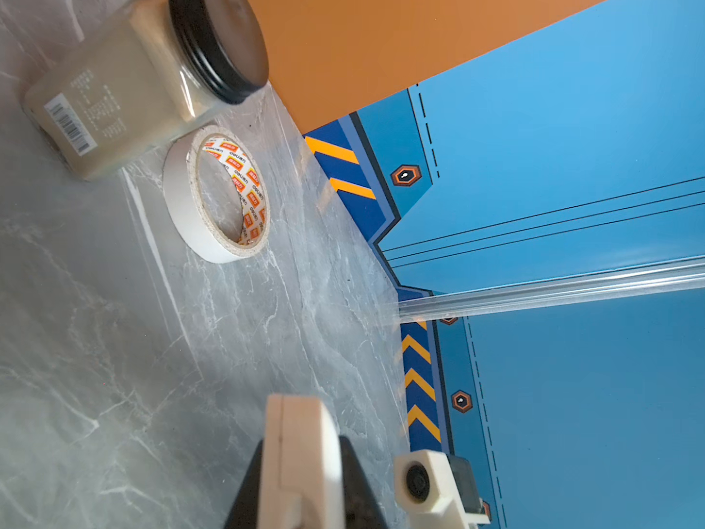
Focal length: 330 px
> depth of point (590, 483)
68 cm
> For this image, determine the depth of the remote @ (299, 457).
6 cm
> From the camera, how far is point (288, 169)?
38 cm
> Which is the far one, point (22, 519) or point (269, 430)?
Point (22, 519)
